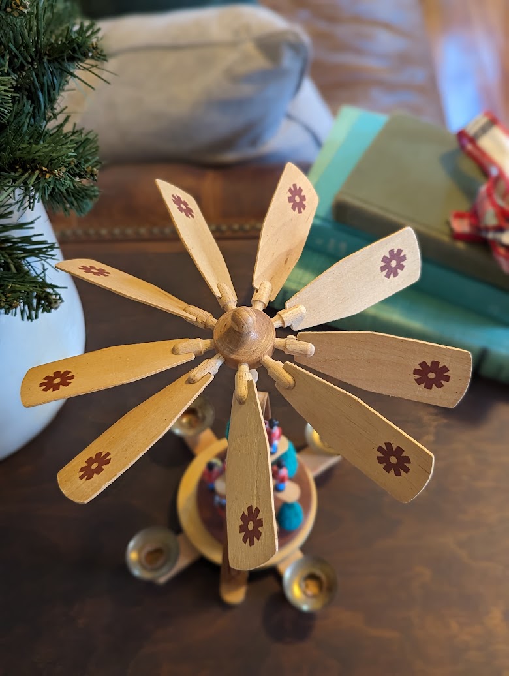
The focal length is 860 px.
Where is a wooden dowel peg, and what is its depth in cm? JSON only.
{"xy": [193, 346], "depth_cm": 43.1}
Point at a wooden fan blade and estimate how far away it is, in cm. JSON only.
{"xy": [248, 487], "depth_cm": 40.7}
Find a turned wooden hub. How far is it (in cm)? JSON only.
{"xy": [244, 337], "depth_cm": 41.6}
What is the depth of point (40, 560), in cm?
57.1
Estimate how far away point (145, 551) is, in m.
0.570
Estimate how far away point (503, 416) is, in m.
0.635
